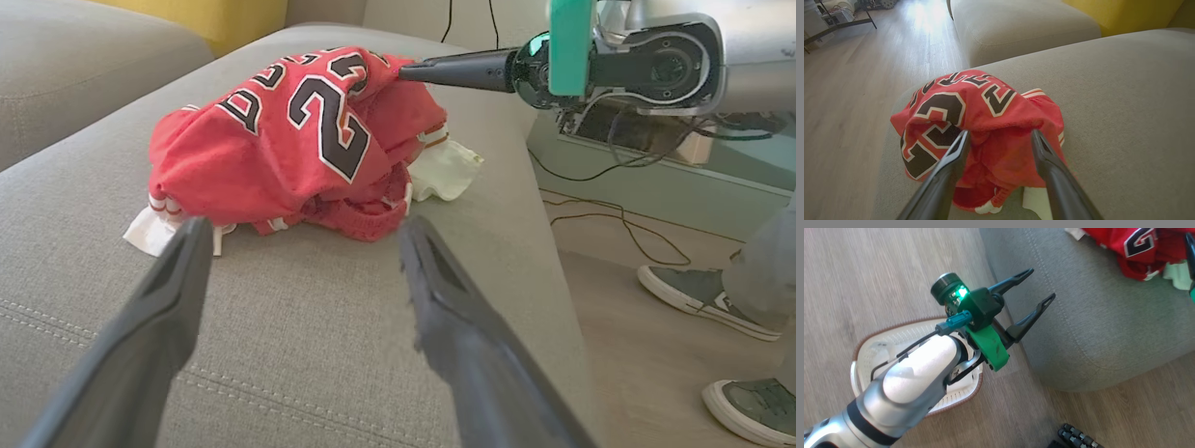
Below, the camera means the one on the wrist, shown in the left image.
Please report the distance between the lens and the spot at pixel (102, 90). Answer in centimetres.
Around 61.7 cm.

How far is the spot at pixel (227, 32) from where the picture was taken (centimetres)?
I'd estimate 93.1 cm.

camera to the spot at pixel (94, 246) distance pls
Answer in centimetres.
Depth: 31.0 cm.

closest to cam between the spot at pixel (126, 86) and the spot at pixel (370, 266)?
Looks like the spot at pixel (370, 266).

I need to know which is nearer the camera, the spot at pixel (368, 301) or the spot at pixel (117, 80).
I'd say the spot at pixel (368, 301).

Can you estimate how far the spot at pixel (368, 301) is from the spot at pixel (227, 32) (centimetres)?
Just about 82.9 cm.

